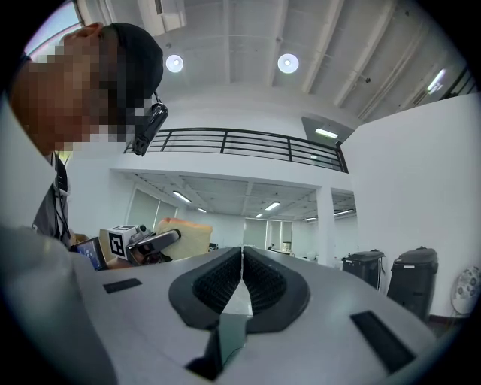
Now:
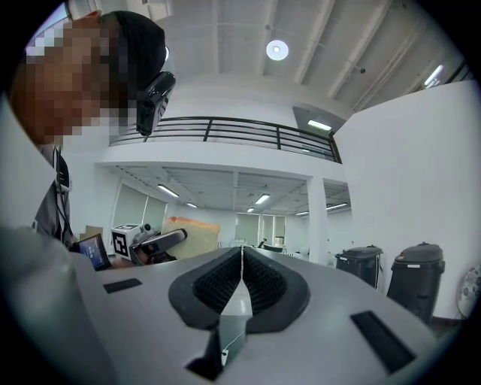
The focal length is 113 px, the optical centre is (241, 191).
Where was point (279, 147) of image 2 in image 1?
[291, 159]
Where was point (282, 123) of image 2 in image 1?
[293, 135]
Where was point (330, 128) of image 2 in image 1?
[336, 135]
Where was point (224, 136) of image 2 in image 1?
[238, 148]
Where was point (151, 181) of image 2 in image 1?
[166, 187]
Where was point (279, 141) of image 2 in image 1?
[291, 153]
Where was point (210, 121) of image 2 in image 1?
[224, 133]
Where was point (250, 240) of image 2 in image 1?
[258, 244]
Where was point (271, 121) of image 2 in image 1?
[282, 133]
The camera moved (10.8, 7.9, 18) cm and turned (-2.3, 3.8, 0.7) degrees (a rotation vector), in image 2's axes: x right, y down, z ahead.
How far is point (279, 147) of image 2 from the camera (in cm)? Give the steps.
In image 1: (291, 159)
Lens distortion: small
Without the rotation = (291, 159) rotated by (2.3, -3.8, -0.7) degrees = (282, 154)
Parallax in y = 154 − 147 = 7 px, too small to triangulate
Estimated depth ≈ 221.1 cm
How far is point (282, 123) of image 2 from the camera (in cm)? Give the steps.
In image 1: (293, 135)
Lens distortion: too large to triangulate
Estimated depth ≈ 263.9 cm
